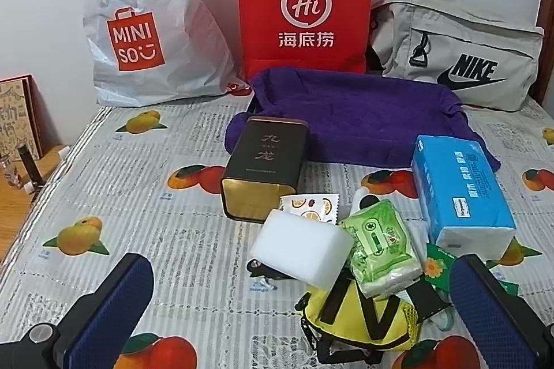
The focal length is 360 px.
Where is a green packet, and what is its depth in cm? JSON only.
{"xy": [383, 260], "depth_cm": 27.4}
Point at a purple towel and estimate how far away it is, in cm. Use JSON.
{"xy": [367, 120], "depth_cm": 55.6}
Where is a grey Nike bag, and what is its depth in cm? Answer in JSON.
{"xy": [482, 55], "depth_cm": 57.5}
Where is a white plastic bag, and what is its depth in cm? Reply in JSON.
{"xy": [156, 42], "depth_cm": 48.9}
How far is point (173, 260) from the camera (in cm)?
33.8
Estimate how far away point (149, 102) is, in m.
0.574
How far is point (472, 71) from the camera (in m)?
0.585
